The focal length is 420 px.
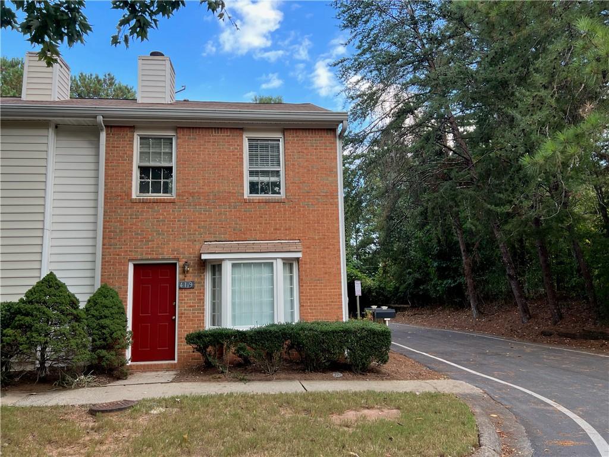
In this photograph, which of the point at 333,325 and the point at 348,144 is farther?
the point at 348,144

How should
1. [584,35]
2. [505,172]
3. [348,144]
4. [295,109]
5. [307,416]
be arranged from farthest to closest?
[348,144]
[505,172]
[295,109]
[584,35]
[307,416]

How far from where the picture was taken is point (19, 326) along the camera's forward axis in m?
7.32

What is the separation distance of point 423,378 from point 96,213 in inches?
306

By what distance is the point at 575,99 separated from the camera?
10.1m

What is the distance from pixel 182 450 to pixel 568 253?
18549 millimetres

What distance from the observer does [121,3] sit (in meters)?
6.64

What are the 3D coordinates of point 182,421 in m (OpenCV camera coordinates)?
(-1.55, 2.45, 5.33)

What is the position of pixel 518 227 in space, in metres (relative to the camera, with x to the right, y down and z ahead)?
(6.93, -0.03, 13.62)

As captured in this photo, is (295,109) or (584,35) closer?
(584,35)

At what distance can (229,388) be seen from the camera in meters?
7.20

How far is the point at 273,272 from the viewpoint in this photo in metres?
9.38

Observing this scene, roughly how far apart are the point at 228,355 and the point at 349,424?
405cm

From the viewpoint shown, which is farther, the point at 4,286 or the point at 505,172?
the point at 505,172

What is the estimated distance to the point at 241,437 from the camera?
4824mm

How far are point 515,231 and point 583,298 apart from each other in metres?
6.51

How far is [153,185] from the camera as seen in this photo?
970cm

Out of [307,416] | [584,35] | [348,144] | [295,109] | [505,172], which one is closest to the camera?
[307,416]

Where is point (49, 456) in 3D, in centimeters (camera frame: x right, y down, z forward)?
(-265, 236, 436)

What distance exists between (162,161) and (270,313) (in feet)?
14.1

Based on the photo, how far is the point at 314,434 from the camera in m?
4.95

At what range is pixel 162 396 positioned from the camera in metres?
6.62

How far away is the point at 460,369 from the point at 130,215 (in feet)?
27.2
